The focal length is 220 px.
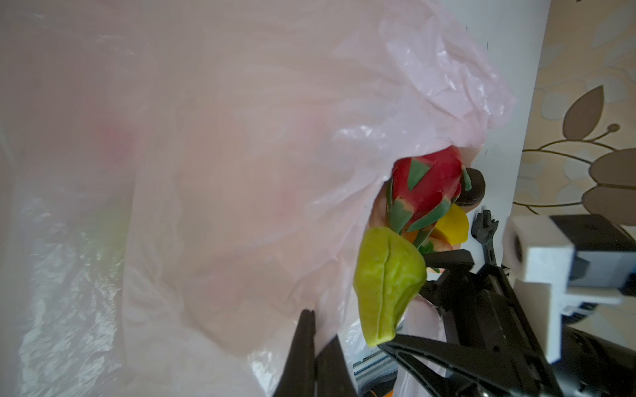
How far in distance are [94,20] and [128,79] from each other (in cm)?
4.3

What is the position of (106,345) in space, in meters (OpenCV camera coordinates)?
(-0.203, 0.132, 0.214)

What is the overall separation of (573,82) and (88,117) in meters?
0.885

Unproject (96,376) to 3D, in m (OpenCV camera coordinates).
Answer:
(-0.212, 0.160, 0.213)

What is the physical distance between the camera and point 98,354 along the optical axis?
0.212 metres

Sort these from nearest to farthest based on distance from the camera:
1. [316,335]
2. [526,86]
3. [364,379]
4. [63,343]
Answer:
[316,335]
[63,343]
[364,379]
[526,86]

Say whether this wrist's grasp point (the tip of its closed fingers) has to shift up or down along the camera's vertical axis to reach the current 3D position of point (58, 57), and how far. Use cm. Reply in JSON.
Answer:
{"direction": "up", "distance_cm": 15.6}

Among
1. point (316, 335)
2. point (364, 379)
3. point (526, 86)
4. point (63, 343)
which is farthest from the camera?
point (526, 86)

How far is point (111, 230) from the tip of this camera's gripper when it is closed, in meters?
0.224

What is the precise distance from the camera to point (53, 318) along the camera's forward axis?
197 mm

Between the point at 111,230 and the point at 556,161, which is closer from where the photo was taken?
the point at 111,230

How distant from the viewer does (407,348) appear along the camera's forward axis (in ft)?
0.567

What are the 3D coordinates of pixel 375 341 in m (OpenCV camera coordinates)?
(0.042, 0.096, 0.160)

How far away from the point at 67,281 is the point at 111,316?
0.047 m

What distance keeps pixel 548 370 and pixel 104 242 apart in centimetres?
35.6

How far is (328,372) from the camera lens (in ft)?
0.210

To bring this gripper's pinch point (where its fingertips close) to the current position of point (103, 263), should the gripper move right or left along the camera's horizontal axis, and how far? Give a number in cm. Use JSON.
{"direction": "left", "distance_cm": 20.0}

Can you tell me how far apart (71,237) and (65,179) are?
0.049m

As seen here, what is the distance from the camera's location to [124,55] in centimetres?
19.4

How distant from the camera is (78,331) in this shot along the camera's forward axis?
0.204m

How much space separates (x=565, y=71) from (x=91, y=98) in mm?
879

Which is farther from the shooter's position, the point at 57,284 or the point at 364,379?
the point at 364,379

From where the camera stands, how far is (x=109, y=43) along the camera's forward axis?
188 mm

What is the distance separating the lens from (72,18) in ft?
0.578

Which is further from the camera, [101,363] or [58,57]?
[101,363]

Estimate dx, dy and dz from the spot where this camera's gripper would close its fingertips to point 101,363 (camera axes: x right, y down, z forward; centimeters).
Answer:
(-20.8, 9.7, 11.8)

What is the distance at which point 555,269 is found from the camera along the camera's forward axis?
13.6cm
